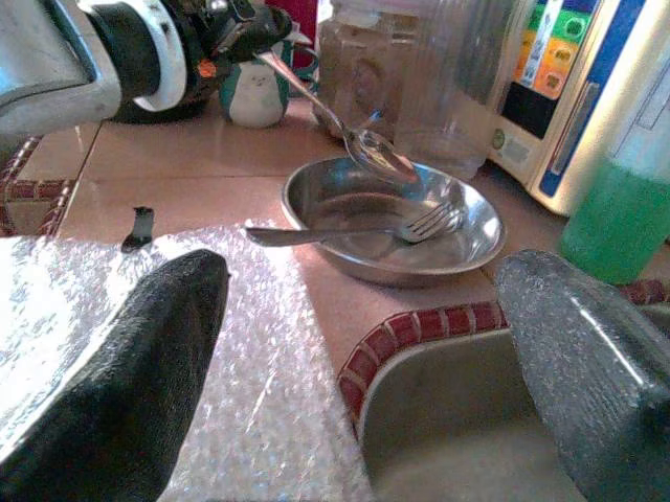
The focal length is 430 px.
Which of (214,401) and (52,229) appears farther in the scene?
(52,229)

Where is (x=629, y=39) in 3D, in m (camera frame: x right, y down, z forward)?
(0.196, -0.134, 0.272)

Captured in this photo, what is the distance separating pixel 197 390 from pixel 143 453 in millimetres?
19

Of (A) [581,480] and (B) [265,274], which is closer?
(A) [581,480]

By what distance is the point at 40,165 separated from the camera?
1.171 feet

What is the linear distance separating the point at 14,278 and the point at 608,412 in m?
0.269

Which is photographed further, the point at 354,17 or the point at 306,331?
the point at 354,17

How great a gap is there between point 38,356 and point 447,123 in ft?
1.213

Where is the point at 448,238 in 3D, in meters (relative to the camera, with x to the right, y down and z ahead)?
(0.087, -0.004, 0.312)

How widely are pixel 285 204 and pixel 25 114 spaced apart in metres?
0.152

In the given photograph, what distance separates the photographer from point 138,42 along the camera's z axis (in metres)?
0.215

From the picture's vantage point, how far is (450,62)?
1.240 feet

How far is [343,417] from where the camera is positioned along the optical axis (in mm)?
179

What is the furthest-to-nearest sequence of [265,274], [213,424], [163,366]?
[265,274]
[213,424]
[163,366]

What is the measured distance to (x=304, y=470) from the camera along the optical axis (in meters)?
0.155

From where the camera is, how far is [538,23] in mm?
341

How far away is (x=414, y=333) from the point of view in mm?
253

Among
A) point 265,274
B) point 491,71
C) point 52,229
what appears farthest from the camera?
point 491,71

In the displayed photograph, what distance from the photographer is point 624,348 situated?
6.1 cm

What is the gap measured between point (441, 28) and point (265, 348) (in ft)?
1.046

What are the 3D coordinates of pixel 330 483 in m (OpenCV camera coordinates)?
(0.000, 0.088, 0.153)

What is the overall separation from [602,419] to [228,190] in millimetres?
325

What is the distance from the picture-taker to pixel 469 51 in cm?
36.4
